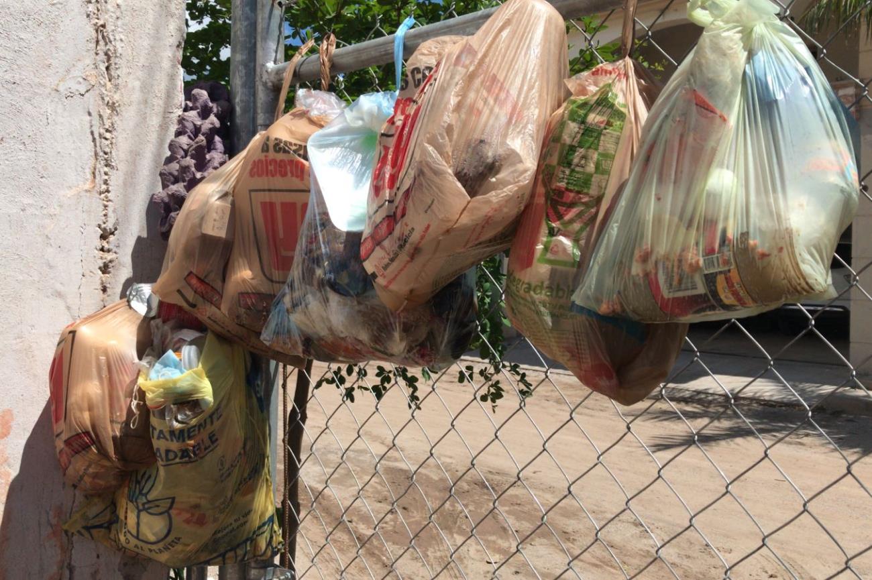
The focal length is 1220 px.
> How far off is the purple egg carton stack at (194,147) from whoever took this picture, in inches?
71.4
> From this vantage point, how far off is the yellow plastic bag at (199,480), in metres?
1.652
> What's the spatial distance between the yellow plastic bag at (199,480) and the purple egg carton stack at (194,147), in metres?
0.499
